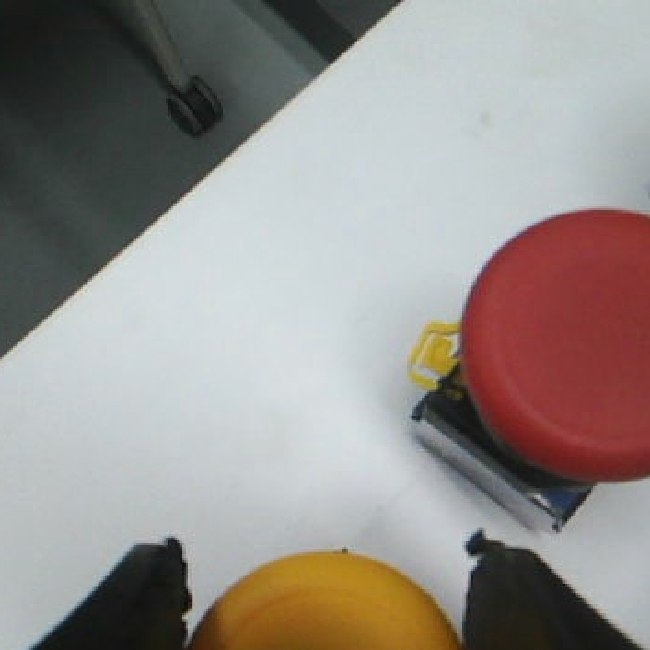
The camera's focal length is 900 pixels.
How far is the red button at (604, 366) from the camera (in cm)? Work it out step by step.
Actual size ≈ 3.7 cm
Edges: (604, 210), (604, 479)
Apparent size = 479 - 210 = 269 px
Distance = focal length * actual size / apparent size = 900 * 3.7 / 269 = 12.4 cm
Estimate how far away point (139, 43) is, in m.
1.055
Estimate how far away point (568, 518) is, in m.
0.174
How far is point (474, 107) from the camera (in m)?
0.212
